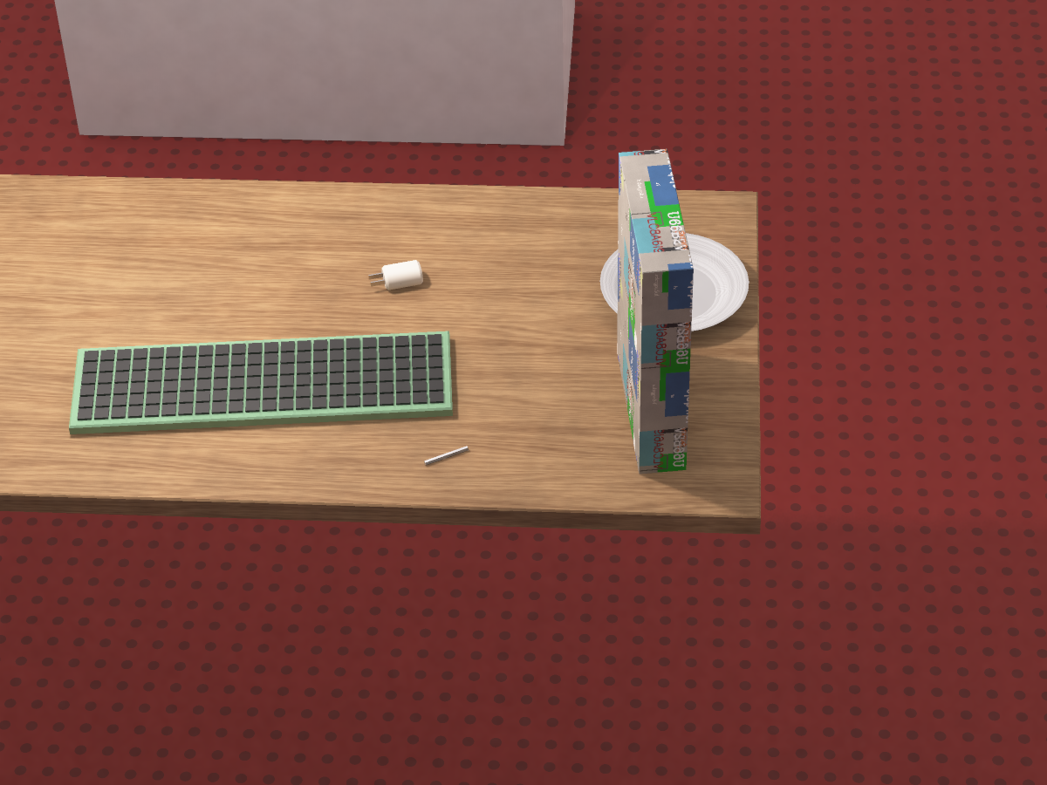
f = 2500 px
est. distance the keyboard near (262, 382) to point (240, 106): 5.3 feet.
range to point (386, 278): 9.8 feet.
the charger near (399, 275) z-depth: 9.8 feet.
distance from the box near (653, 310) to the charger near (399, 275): 1.6 feet.
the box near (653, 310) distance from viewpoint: 8.5 feet.
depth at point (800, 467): 12.6 feet.
